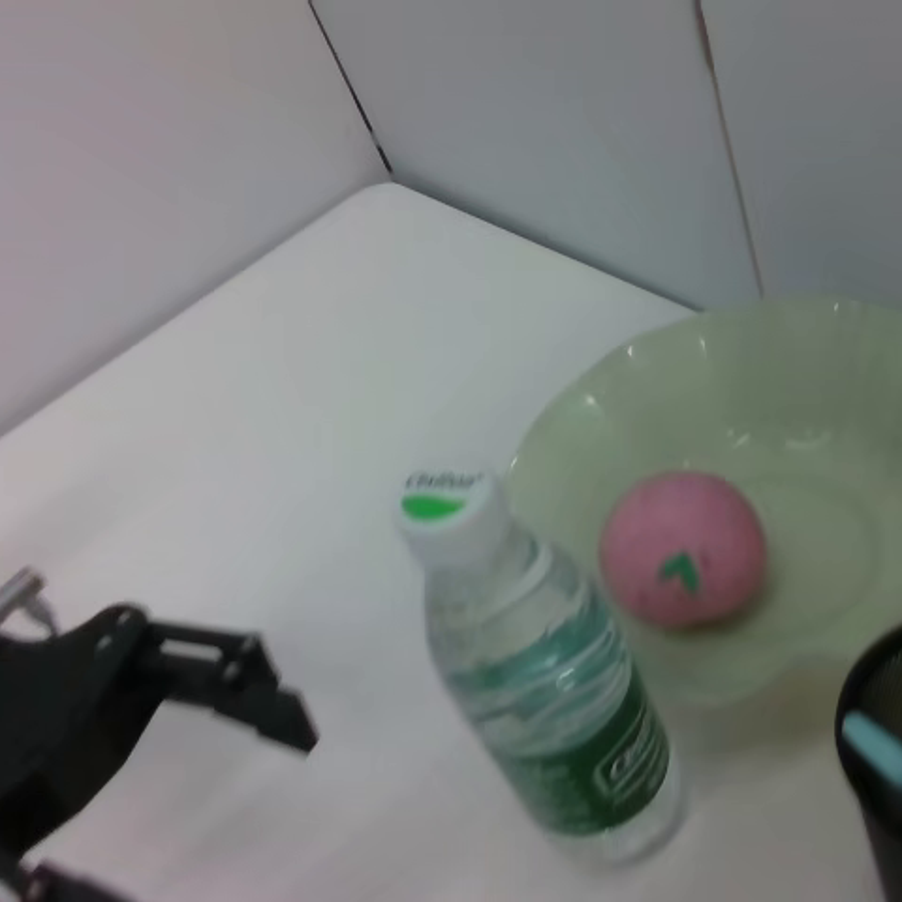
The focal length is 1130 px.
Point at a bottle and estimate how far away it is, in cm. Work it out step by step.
Location: (530, 656)
Endpoints: (455, 701), (613, 622)
Span in pixels = √((613 − 455)² + (701 − 622)²) = 177 px
Actual span ≈ 5.5 cm
Distance = focal length × actual span / span in pixels = 1130 × 5.5 / 177 = 35.1 cm
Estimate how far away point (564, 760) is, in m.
0.365
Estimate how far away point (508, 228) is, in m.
0.768
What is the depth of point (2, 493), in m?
0.723
